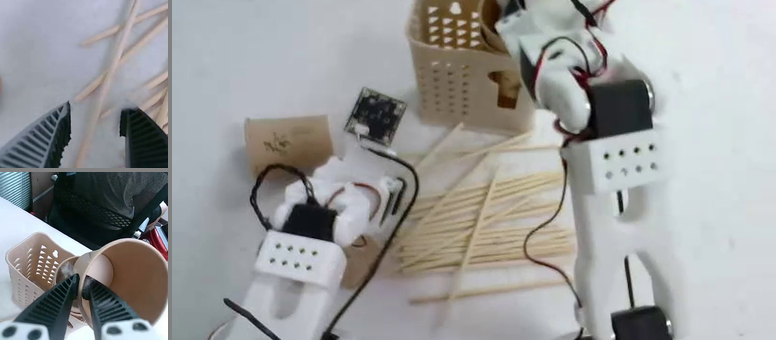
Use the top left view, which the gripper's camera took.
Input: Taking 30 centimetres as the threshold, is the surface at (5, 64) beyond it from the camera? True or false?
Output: False.
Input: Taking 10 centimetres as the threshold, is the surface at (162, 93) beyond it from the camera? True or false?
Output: True.
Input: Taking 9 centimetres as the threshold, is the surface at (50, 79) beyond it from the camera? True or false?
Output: True.
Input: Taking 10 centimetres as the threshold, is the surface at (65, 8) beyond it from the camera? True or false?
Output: True.
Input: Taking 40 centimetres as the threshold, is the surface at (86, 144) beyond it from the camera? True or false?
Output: False.
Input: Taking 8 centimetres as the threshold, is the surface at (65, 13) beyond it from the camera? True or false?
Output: True.
